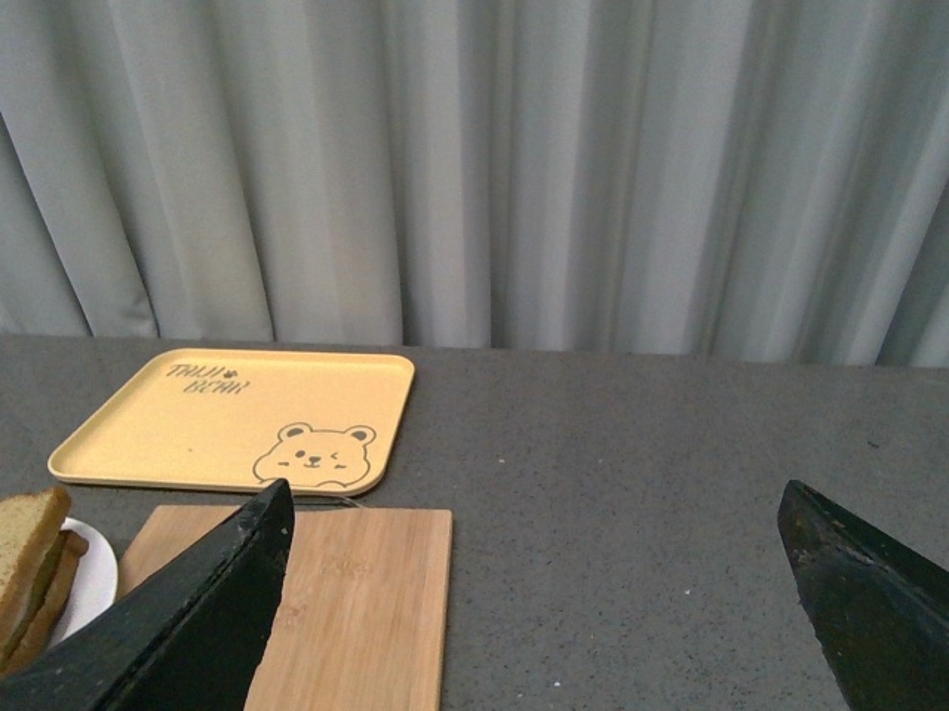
- left-right and up-down from the gripper's centerline to the sandwich at <31, 572>: left 10.9 inches, down 8.6 inches
- jaw tips to the sandwich at <31, 572> forward along the tool axis: 6.6 inches
